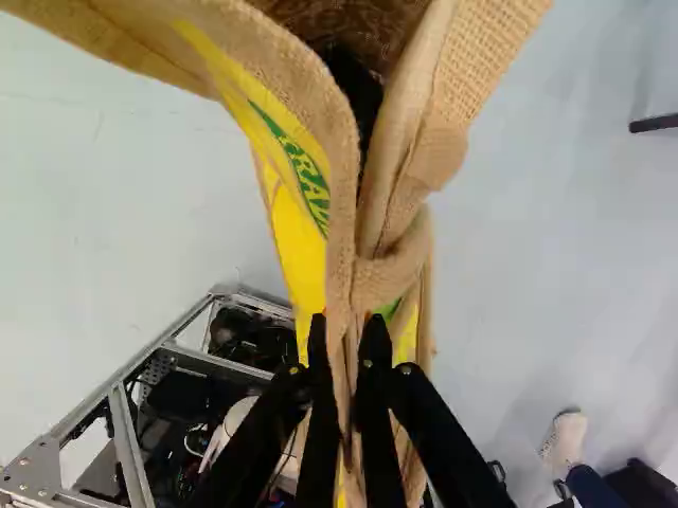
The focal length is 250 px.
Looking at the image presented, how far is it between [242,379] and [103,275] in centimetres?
63.1

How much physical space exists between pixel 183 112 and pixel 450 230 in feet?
2.488

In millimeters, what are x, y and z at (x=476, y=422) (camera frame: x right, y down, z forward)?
(483, 602, 955)

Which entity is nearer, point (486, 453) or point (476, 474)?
point (476, 474)

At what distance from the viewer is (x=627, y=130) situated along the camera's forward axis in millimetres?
640

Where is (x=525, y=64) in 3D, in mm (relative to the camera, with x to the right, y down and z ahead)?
(424, -482, 590)

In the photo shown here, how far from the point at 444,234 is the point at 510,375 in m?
0.585

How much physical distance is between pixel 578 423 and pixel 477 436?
37.2 centimetres

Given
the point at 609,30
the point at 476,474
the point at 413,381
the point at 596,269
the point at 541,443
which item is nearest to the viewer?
the point at 476,474

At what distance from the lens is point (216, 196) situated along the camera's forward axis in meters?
0.681

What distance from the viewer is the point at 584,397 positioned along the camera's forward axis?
0.932m

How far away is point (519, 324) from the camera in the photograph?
0.821 metres

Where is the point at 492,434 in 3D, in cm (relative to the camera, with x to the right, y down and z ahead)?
(55.7, 66.3, 97.7)

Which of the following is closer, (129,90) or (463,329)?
(129,90)

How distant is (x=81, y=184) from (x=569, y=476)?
5.957 feet

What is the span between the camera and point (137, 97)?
0.603 metres

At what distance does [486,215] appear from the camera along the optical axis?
0.707 meters

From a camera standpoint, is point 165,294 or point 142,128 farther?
point 165,294

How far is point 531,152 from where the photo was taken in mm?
655

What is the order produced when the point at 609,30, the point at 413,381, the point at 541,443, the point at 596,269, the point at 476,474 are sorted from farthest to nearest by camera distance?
1. the point at 541,443
2. the point at 596,269
3. the point at 609,30
4. the point at 413,381
5. the point at 476,474

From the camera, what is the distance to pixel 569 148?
0.653 m

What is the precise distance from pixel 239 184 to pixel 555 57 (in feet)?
2.761

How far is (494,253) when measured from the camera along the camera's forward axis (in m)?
0.743
